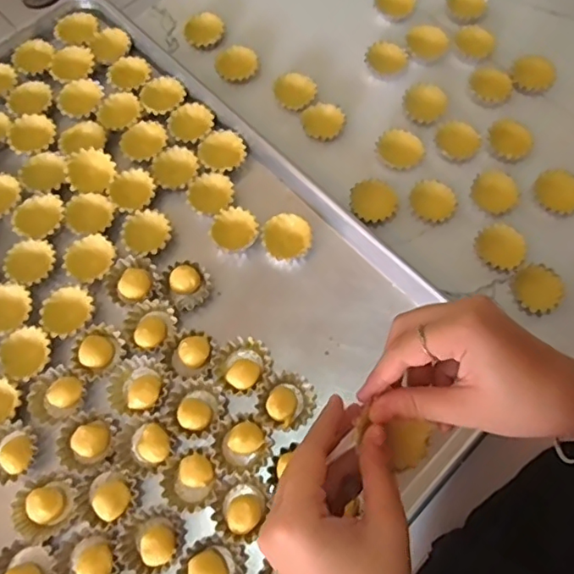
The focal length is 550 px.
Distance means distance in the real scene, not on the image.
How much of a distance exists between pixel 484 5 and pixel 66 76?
1.489 ft

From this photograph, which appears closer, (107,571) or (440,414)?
(440,414)

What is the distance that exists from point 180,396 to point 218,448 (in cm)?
5.1

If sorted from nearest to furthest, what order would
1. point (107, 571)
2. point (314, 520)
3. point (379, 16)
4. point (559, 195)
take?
point (314, 520)
point (107, 571)
point (559, 195)
point (379, 16)

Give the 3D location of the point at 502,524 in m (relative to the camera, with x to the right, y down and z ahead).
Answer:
(0.131, 0.143, 0.336)

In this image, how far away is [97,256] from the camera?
0.497m

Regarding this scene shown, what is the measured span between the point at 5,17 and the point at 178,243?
1.618 metres

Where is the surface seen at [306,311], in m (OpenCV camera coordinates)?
(0.017, 0.021, 0.484)

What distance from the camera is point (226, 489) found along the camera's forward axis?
437 mm

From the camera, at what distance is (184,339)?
0.466 meters

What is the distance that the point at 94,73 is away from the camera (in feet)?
1.878

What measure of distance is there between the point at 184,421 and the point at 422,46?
439 millimetres

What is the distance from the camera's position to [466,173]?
0.515m

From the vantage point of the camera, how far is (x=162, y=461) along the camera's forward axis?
17.36 inches

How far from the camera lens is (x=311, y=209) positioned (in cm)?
50.9

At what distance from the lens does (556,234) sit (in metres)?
0.485

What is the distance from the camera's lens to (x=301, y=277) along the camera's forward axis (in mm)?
498

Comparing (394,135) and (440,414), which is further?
(394,135)

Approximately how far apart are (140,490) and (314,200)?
0.280m

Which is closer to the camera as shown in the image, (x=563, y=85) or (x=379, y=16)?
(x=563, y=85)

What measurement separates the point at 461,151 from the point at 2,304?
44.0 cm

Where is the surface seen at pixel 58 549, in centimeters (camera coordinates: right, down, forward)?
(-16.5, 19.0, 43.0)

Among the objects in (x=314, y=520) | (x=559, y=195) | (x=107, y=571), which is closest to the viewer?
(x=314, y=520)
